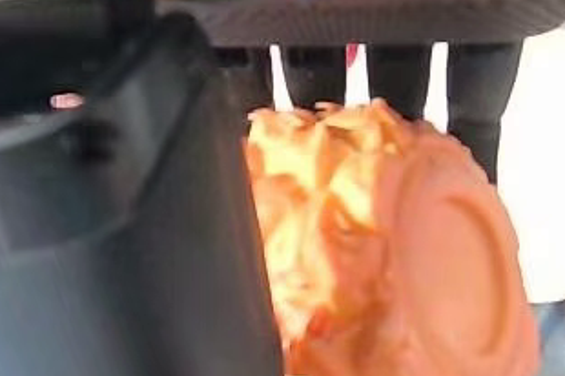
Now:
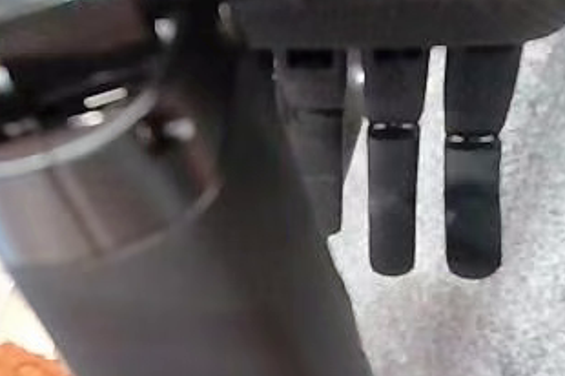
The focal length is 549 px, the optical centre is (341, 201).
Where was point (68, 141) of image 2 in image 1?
moved
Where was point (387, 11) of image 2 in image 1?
on the gripper
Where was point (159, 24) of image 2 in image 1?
moved
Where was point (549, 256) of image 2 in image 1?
out of view
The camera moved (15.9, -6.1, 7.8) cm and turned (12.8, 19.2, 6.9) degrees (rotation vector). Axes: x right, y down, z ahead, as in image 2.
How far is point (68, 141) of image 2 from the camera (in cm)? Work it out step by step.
In image 1: it moved, so can't triangulate
Depth ≈ 4.7 cm
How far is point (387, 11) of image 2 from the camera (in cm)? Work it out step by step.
In image 1: it moves with the camera, so can't triangulate
Depth ≈ 6.3 cm
